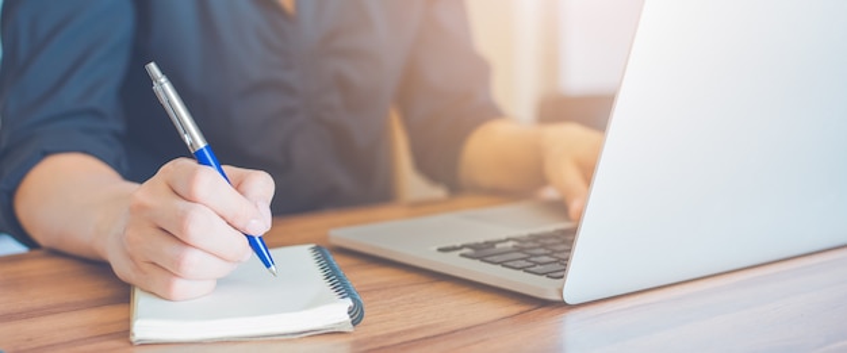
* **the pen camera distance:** 656 mm
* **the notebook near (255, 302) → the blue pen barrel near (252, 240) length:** 40 mm
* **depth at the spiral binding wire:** 648 mm
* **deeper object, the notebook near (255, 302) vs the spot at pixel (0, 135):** The spot at pixel (0, 135)
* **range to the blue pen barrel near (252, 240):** 647 mm
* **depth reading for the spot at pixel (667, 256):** 651 mm
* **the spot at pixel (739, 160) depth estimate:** 648 mm
